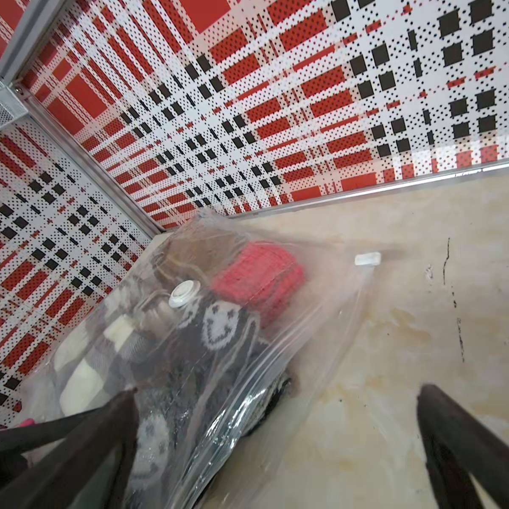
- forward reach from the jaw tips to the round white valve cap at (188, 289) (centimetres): 33.0
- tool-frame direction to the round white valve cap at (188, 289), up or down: down
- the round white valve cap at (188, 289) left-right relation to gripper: left
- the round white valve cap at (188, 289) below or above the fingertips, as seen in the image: above
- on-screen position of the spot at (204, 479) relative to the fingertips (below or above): below
